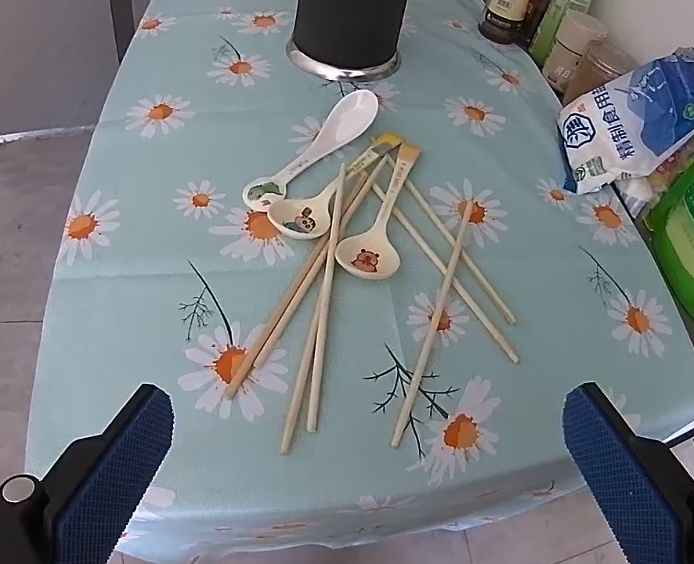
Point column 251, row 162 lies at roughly 36.3 cm from the camera.
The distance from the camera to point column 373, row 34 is 41.1 cm.
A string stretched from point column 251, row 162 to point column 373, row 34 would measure 17.7 cm.
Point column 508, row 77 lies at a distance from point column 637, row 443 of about 50.2 cm.
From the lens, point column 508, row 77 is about 49.0 cm away.
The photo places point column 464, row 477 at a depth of 25.0 cm.
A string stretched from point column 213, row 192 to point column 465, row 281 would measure 19.1 cm.
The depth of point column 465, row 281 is 32.5 cm.
